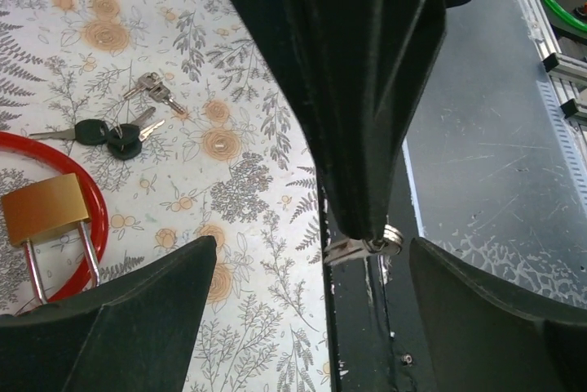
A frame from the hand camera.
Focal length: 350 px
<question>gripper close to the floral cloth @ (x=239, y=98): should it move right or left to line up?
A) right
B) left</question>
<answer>B)</answer>
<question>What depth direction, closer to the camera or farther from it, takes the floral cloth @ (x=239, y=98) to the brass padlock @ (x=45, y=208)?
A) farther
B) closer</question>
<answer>B)</answer>
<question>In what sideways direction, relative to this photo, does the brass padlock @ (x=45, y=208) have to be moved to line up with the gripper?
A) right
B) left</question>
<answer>A)</answer>
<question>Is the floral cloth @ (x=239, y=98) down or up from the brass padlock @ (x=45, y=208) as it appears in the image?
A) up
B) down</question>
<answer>A)</answer>
